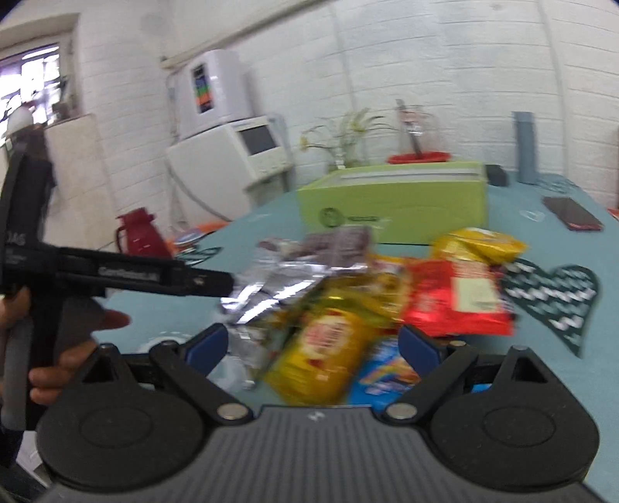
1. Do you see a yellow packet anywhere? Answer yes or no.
Yes.
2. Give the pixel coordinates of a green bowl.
I don't see the green bowl anywhere in the frame.
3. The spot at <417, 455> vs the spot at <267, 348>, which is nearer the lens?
That's the spot at <417, 455>.
